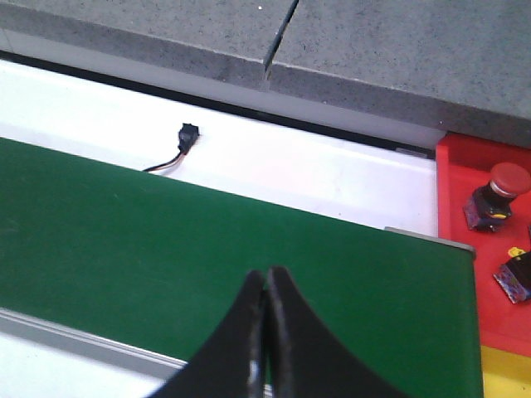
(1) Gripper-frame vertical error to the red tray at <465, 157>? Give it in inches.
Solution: down 2.6 in
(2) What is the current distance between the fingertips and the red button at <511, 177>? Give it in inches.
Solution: approx. 14.4 in
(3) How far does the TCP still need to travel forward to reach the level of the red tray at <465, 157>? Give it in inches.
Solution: approx. 14.8 in
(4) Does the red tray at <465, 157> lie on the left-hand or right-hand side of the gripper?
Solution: right
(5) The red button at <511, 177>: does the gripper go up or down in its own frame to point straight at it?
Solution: down
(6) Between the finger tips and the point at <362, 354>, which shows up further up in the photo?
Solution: the finger tips
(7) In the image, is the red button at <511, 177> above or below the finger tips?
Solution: above
